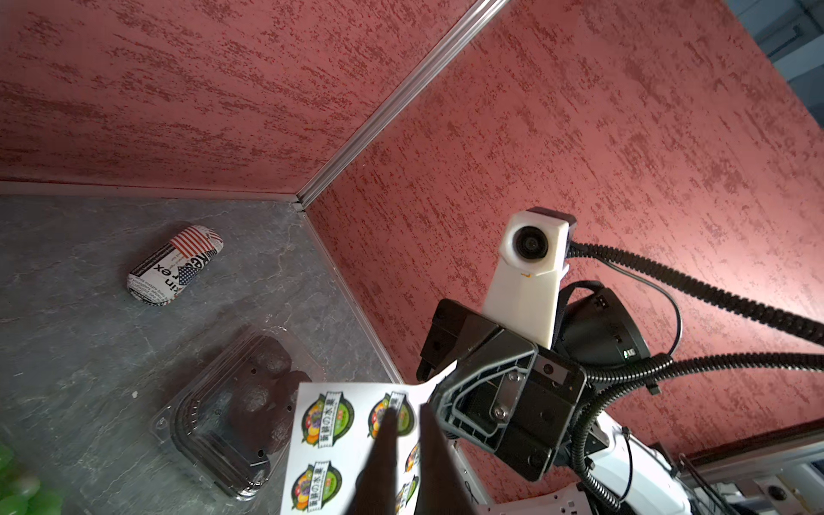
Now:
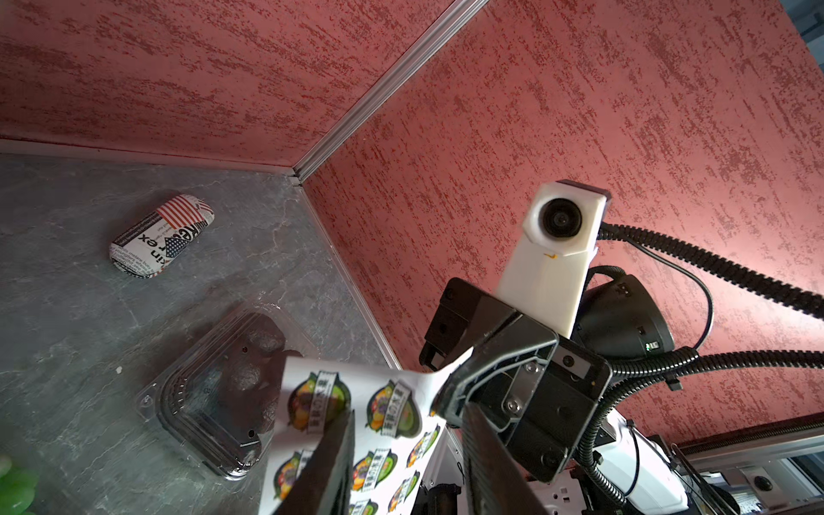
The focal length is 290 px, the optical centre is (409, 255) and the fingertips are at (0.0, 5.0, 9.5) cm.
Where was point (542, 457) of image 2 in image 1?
[529, 458]
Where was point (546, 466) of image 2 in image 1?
[532, 466]
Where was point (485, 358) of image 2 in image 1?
[468, 369]
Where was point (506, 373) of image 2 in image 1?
[490, 382]
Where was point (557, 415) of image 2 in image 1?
[540, 419]
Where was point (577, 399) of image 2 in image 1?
[557, 403]
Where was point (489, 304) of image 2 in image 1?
[474, 321]
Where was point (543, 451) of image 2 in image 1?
[530, 452]
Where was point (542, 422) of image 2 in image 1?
[527, 426]
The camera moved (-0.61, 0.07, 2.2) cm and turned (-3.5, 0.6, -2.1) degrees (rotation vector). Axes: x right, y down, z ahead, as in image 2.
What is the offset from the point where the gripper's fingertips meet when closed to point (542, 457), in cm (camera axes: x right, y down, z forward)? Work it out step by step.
Match in image 1: (529, 458)
Lens distortion: small
With the camera's turn undone = (529, 458) rotated by (3.5, -0.6, 2.1) degrees = (514, 436)
Disparity in x = 514 − 542 = -28 px
Pixels from centre = 514 − 409 = 105 px
Depth = (focal length × move right − pixels from centre × move ahead) ÷ disparity = (290 × (-0.61) − 105 × 2.2) ÷ (-28) = (-176.9 − 231) ÷ (-28) = -407.9 ÷ (-28) = 14.6 cm
Right of the camera ≈ 6.8 cm
Down from the camera ≈ 9.6 cm
Offset = (right, down, depth) − fingertips = (6.8, 9.6, 14.6) − (0.0, 5.0, 9.5) = (6.8, 4.6, 5.1) cm
Between the fingers? no
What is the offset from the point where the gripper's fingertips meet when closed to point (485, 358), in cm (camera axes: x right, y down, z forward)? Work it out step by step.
Match in image 1: (468, 369)
Lens distortion: small
With the camera's turn undone = (468, 369) rotated by (3.5, -0.6, 2.1) degrees = (460, 351)
Disparity in x = 460 − 485 = -25 px
Pixels from centre = 460 − 409 = 51 px
Depth = (focal length × move right − pixels from centre × move ahead) ÷ disparity = (290 × (-0.61) − 51 × 2.2) ÷ (-25) = (-176.9 − 112.2) ÷ (-25) = -289.1 ÷ (-25) = 11.6 cm
Right of the camera ≈ 3.0 cm
Down from the camera ≈ 3.9 cm
Offset = (right, down, depth) − fingertips = (3.0, 3.9, 11.6) − (0.0, 5.0, 9.5) = (3.0, -1.1, 2.1) cm
Between the fingers? no
